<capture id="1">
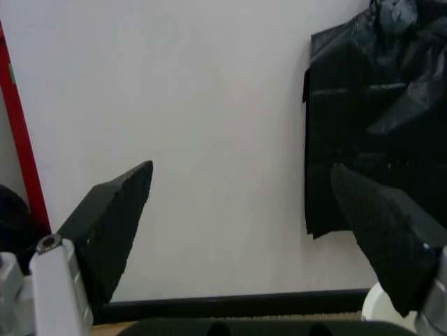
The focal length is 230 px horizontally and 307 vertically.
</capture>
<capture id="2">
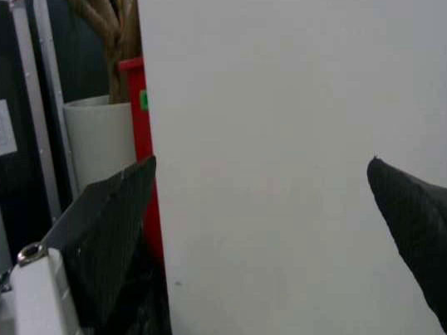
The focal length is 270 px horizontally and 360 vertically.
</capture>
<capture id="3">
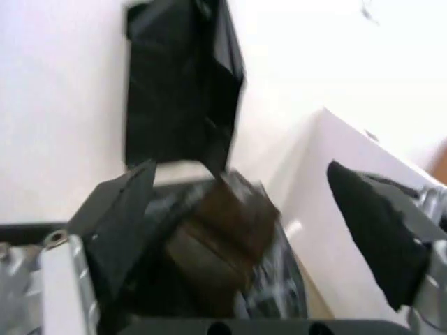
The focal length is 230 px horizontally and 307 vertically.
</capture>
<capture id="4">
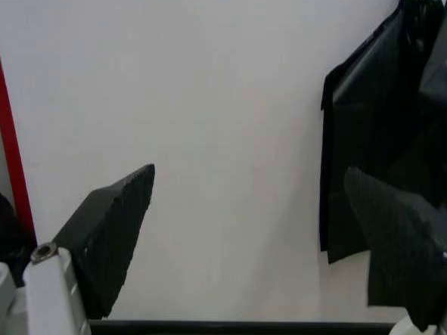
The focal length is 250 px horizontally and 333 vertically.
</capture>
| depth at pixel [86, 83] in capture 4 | 19 in |
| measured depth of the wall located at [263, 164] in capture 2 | 20 in |
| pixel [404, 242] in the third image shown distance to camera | 3 in |
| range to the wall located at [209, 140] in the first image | 20 in |
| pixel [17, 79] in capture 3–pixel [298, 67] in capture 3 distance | 27 in |
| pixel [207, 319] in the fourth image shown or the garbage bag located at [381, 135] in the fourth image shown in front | the garbage bag located at [381, 135] in the fourth image shown |
